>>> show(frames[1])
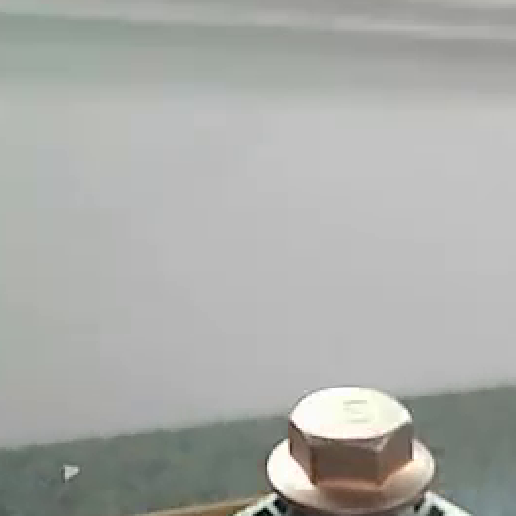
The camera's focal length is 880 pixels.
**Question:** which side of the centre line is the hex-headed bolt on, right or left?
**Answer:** right

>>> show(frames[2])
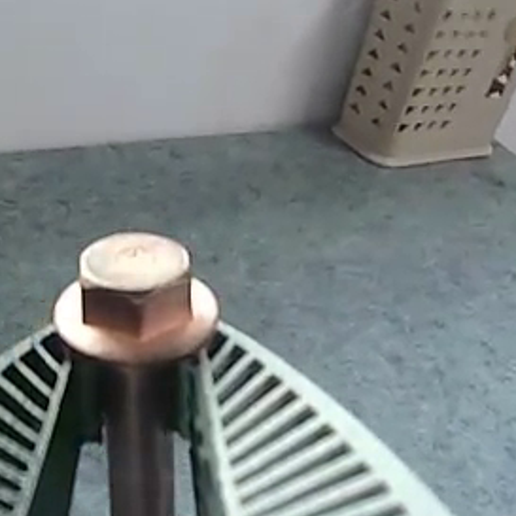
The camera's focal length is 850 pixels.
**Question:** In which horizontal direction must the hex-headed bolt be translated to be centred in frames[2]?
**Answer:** right

